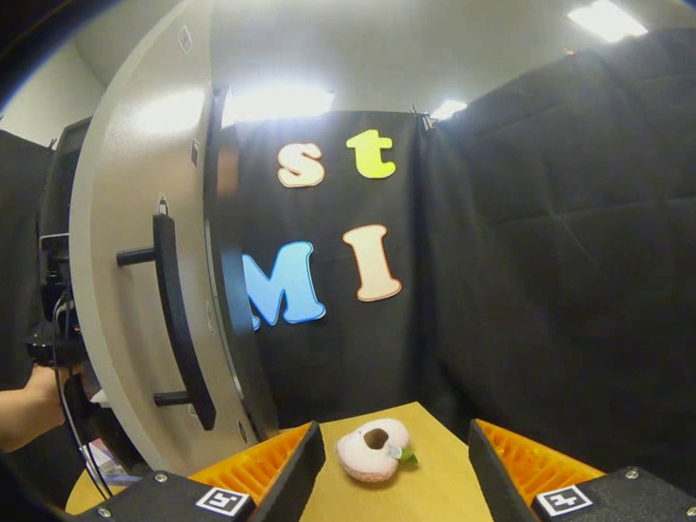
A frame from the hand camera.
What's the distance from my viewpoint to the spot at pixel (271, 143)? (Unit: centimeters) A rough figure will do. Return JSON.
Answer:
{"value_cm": 118}
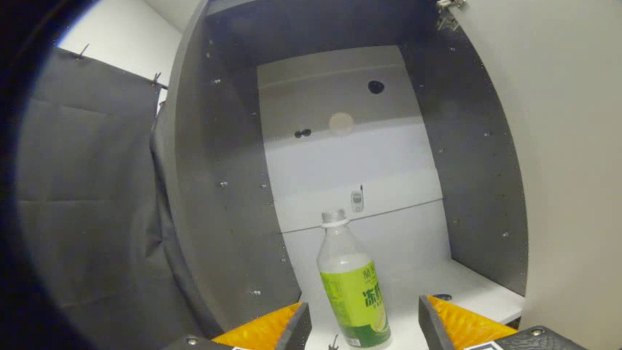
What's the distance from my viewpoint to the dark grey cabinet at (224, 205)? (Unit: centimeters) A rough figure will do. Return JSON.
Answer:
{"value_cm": 29}
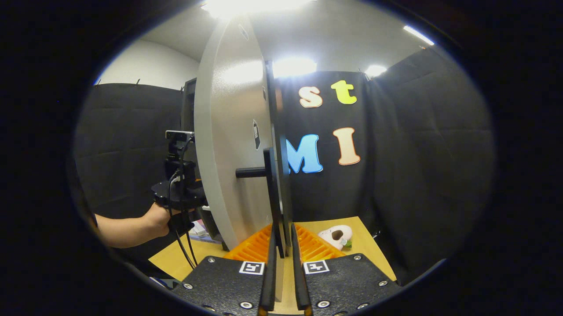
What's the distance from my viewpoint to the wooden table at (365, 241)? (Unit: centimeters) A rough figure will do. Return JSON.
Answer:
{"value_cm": 52}
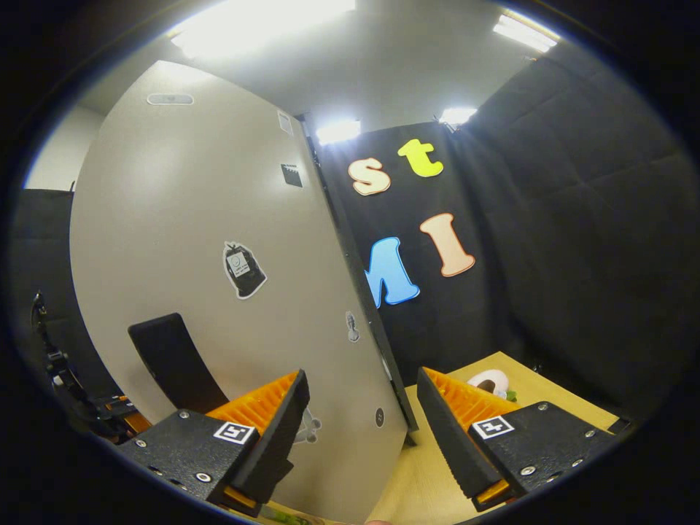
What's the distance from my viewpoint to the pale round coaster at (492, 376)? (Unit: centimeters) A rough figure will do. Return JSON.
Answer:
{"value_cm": 45}
